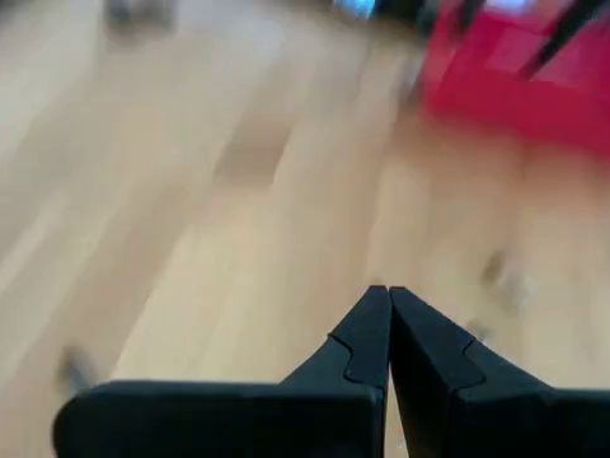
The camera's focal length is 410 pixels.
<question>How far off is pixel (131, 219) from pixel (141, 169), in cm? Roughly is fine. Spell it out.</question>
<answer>Five centimetres</answer>
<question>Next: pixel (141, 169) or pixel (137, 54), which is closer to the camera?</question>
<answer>Pixel (141, 169)</answer>
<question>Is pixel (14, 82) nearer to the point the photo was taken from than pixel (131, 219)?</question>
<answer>No</answer>
